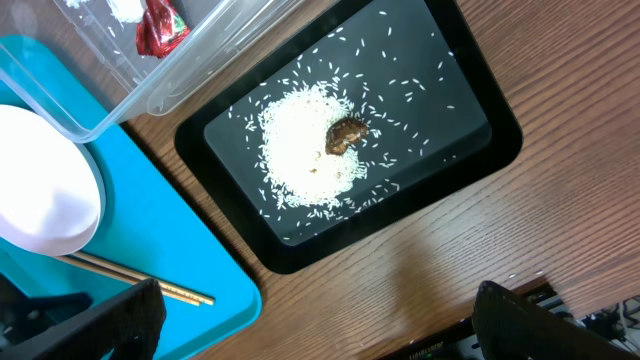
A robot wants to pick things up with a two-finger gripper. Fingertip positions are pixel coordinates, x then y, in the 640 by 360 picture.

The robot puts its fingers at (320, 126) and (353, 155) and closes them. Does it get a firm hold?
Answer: Yes

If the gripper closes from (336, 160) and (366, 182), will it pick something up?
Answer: No

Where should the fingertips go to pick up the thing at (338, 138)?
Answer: [[321, 124], [355, 155]]

